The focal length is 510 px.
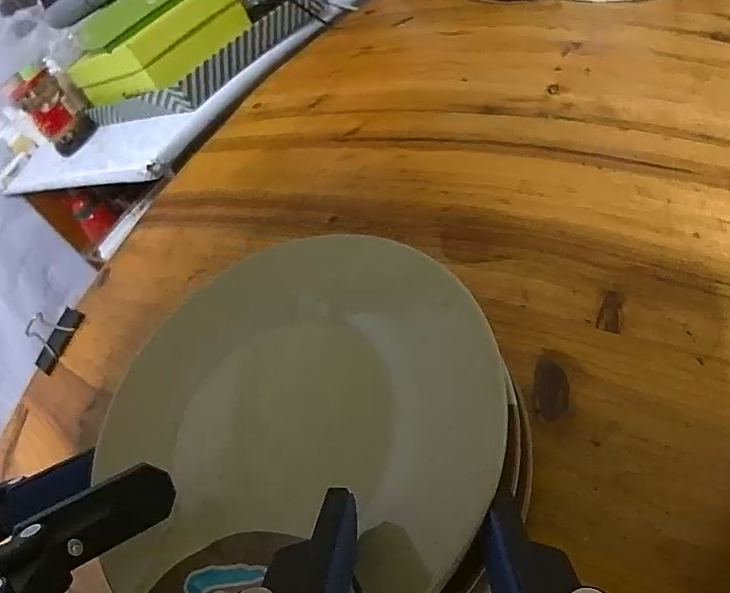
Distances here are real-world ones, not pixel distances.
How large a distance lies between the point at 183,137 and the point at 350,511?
0.45 m

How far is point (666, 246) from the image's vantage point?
0.18 metres

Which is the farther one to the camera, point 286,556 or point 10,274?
point 10,274

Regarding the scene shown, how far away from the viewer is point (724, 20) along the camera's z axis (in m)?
0.28

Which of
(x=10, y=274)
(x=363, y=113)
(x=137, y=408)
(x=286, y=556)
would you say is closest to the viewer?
(x=286, y=556)

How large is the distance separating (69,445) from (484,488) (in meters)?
0.25

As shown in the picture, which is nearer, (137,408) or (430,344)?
(430,344)

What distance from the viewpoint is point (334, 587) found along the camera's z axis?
8.1 cm

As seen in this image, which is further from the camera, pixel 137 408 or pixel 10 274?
pixel 10 274

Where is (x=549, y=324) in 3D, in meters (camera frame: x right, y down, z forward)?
(0.068, 0.009, 0.178)

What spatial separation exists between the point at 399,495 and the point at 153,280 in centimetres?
23.9

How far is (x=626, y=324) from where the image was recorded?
166 mm

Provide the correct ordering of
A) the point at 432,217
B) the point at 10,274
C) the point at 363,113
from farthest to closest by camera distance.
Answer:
the point at 10,274 > the point at 363,113 > the point at 432,217

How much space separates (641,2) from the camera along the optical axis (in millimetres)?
330

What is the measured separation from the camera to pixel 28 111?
562 millimetres

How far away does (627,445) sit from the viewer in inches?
5.51

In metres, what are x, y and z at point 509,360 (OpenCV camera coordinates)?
(0.052, 0.023, 0.176)

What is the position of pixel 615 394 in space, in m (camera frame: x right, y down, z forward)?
(0.084, 0.031, 0.152)

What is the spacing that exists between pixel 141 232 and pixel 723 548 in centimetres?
38.8

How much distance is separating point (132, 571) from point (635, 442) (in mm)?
173

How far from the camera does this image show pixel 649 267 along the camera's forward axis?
0.18m

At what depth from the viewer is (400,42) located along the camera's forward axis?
0.39m

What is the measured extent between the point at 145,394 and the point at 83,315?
0.601 ft
